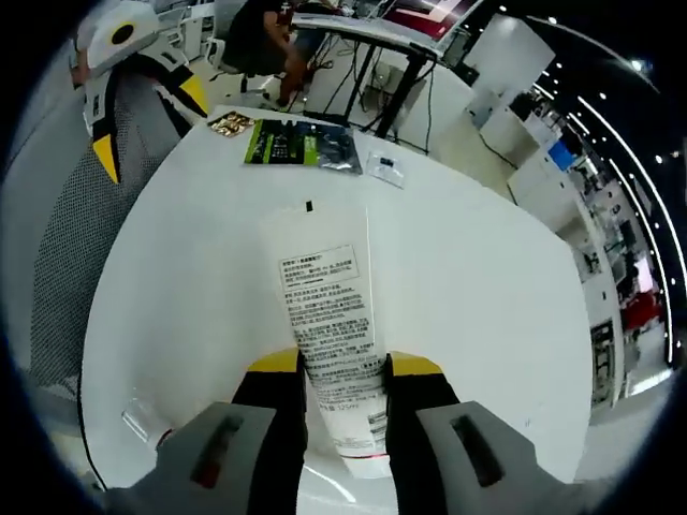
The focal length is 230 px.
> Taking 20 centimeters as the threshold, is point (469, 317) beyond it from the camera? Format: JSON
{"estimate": true}
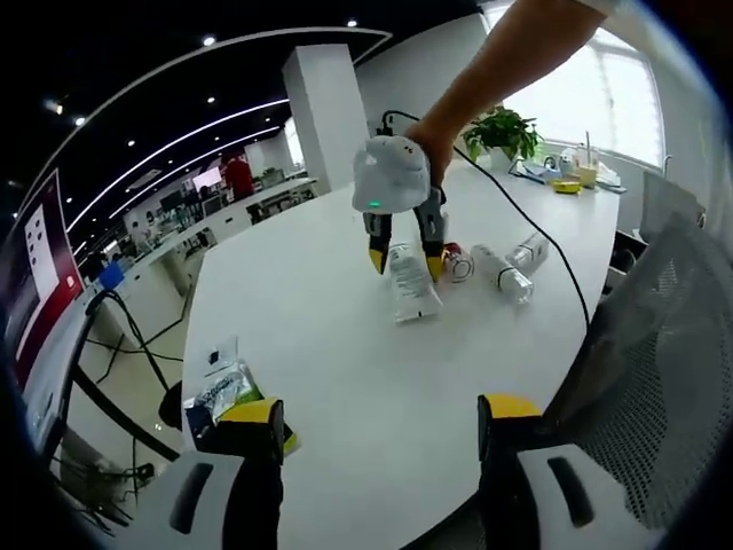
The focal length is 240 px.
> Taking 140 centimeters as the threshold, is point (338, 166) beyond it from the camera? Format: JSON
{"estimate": true}
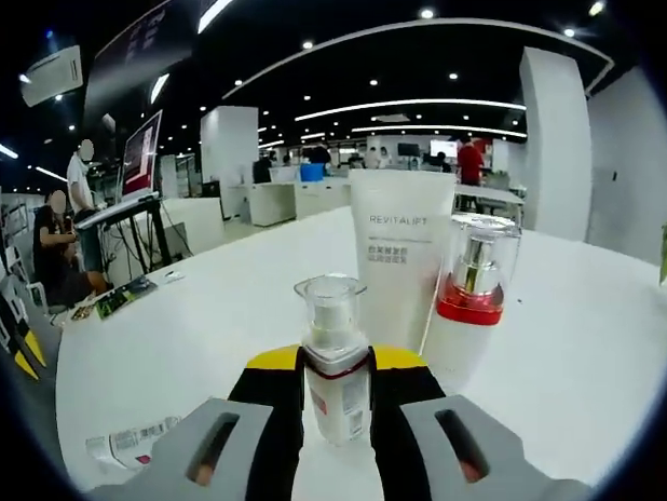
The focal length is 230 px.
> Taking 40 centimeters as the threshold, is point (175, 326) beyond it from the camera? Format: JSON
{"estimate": false}
